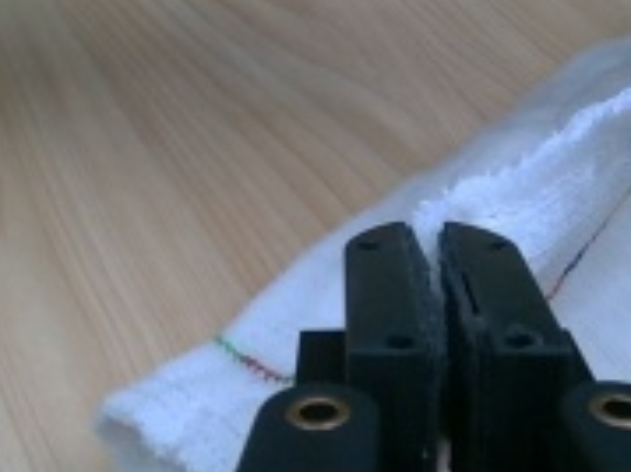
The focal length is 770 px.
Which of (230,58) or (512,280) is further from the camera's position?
(230,58)

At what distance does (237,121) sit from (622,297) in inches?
5.21

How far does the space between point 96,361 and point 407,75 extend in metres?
0.15

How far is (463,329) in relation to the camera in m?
0.08

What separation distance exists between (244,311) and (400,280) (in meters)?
0.12

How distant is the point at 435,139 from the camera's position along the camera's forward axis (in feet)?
0.84

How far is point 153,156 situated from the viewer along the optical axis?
0.784 ft

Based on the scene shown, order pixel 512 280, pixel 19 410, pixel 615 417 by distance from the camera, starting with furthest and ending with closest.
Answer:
pixel 19 410
pixel 512 280
pixel 615 417

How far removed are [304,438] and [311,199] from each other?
17.1 centimetres

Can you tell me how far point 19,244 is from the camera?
8.51 inches

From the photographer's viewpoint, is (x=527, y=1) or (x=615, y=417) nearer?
(x=615, y=417)

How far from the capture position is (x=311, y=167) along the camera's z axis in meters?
0.24

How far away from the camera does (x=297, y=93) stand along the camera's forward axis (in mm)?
262

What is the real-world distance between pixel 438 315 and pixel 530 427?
24 mm

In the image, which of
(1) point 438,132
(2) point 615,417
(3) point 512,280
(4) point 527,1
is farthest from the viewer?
(4) point 527,1

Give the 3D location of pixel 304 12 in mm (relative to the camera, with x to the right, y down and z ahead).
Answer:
(-3, -84, 288)

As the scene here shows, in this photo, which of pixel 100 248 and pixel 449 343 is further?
pixel 100 248

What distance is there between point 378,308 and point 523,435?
0.02 meters

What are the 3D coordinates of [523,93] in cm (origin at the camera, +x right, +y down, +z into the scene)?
(7.6, -5.2, 27.3)

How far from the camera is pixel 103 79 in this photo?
25.8cm

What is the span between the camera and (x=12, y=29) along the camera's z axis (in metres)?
0.27

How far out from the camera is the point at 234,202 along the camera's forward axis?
23.1 cm

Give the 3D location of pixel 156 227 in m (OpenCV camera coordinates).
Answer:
(-0.045, -0.003, 0.223)
